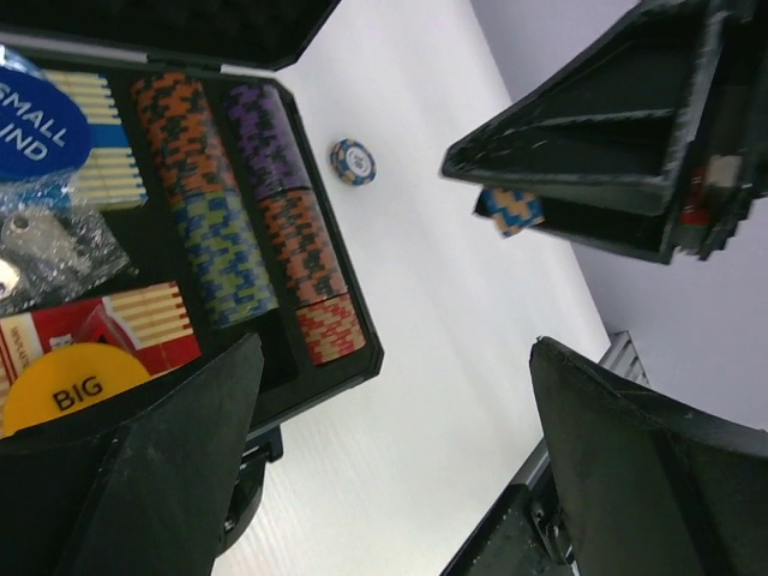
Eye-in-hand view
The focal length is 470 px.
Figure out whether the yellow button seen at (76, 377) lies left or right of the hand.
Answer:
left
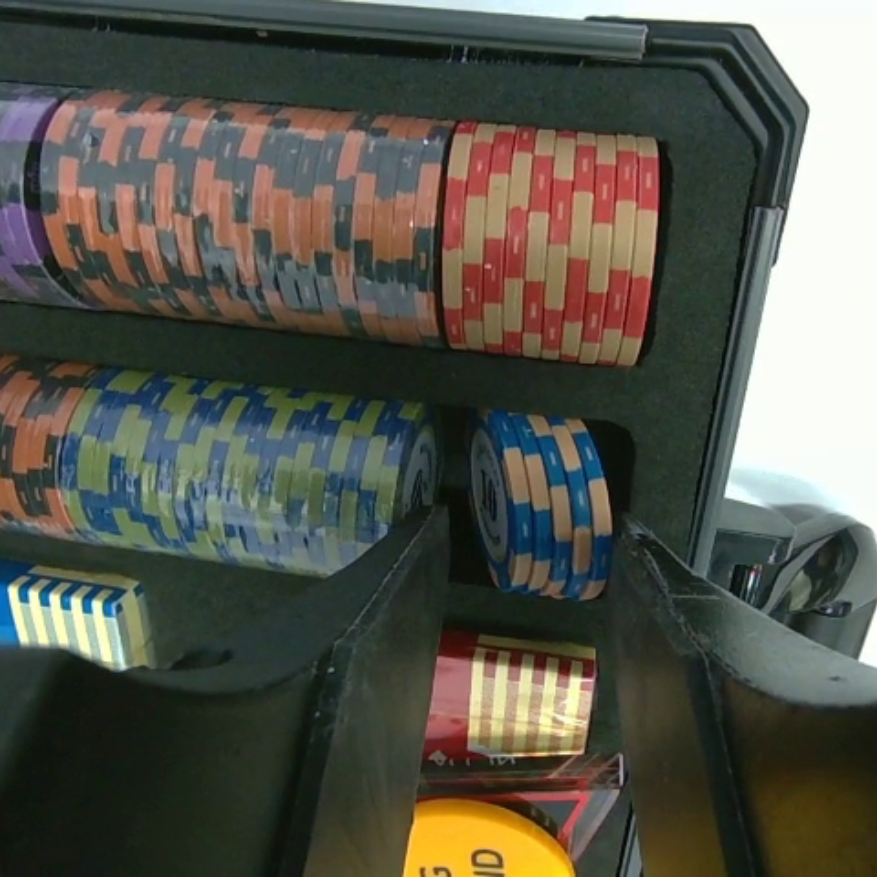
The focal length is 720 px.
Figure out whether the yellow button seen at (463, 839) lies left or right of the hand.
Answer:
left
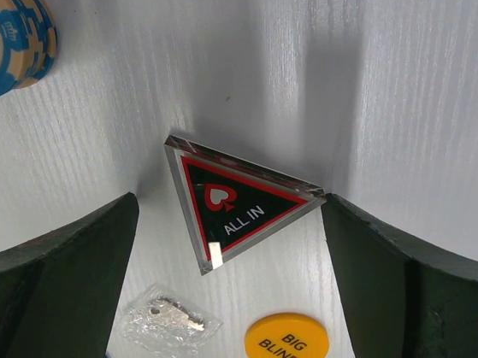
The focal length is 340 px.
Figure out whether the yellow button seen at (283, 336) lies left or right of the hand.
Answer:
right
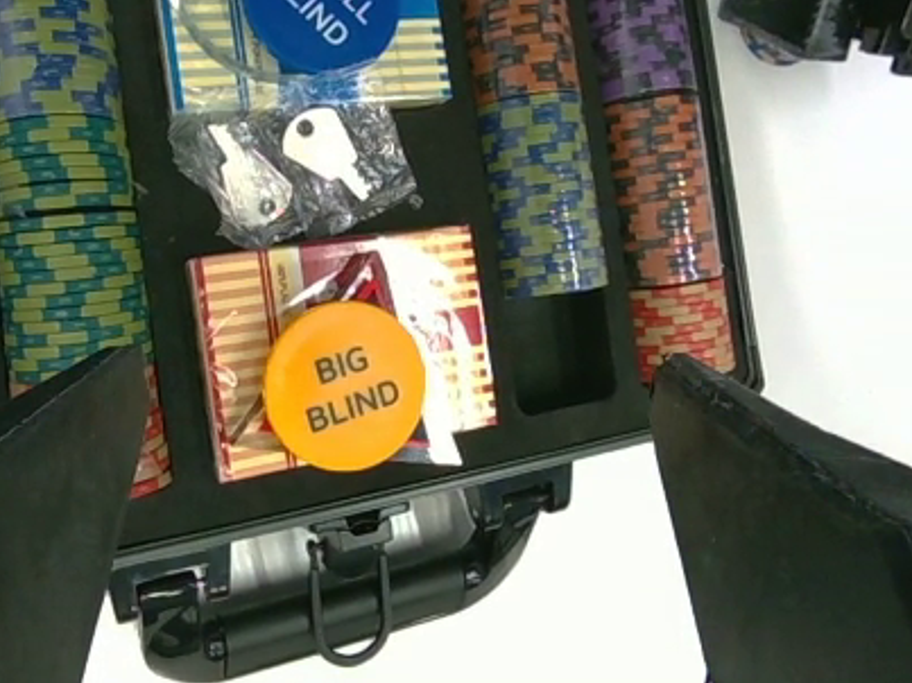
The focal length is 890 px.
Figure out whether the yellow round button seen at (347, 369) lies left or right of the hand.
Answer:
left
